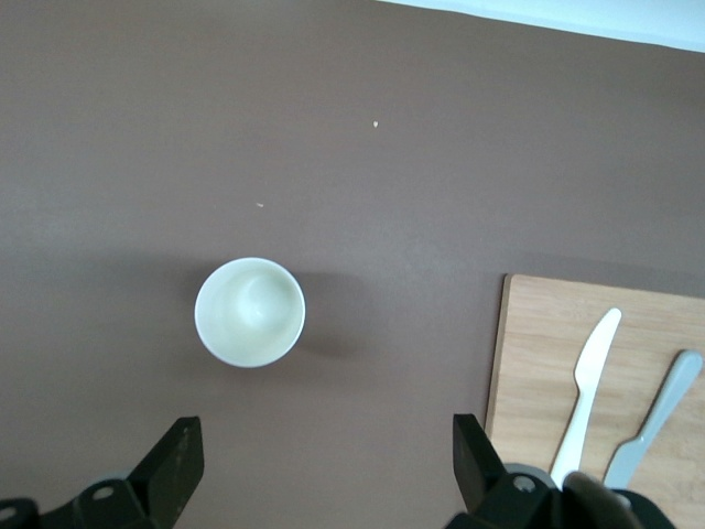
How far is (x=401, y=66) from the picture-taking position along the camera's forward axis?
38.6 centimetres

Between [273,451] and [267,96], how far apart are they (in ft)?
1.031

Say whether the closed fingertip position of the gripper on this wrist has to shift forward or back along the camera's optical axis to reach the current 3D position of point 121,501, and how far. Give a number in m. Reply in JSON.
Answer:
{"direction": "back", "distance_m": 0.064}

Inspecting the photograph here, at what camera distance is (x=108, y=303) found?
367 millimetres

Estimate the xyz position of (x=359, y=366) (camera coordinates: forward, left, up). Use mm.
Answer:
(379, -4, -89)

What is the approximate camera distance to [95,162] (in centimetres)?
36.9

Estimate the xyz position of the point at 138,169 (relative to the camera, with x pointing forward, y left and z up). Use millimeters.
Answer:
(371, 190, 85)

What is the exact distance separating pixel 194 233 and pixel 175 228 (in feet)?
0.055

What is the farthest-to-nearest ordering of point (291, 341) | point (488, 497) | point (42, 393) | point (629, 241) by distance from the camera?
point (629, 241), point (42, 393), point (291, 341), point (488, 497)

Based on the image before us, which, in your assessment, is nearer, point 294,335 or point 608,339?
point 294,335

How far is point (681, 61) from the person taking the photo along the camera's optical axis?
400 millimetres

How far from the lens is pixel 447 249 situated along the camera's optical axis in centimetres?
38.6

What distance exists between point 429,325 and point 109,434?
0.294 metres

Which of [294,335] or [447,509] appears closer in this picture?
[294,335]

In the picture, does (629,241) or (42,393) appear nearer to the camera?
(42,393)

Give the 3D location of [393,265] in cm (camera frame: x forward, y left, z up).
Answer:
(38.3, -3.5, 0.1)

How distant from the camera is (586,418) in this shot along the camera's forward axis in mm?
375

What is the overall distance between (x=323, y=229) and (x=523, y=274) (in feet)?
0.614

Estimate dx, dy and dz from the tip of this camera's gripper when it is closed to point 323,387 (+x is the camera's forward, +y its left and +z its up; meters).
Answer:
(0.213, 0.017, -0.047)

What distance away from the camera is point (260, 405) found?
374 millimetres

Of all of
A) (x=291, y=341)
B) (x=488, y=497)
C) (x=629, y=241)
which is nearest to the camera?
(x=488, y=497)

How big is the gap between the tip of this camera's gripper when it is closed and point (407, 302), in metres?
0.228

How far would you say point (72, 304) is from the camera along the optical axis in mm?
365

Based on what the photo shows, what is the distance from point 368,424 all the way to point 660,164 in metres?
0.364

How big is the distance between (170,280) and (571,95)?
1.321 ft

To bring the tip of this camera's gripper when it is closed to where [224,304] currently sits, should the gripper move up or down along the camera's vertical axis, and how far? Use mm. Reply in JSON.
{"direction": "up", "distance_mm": 29}

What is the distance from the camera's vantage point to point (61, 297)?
0.365 meters
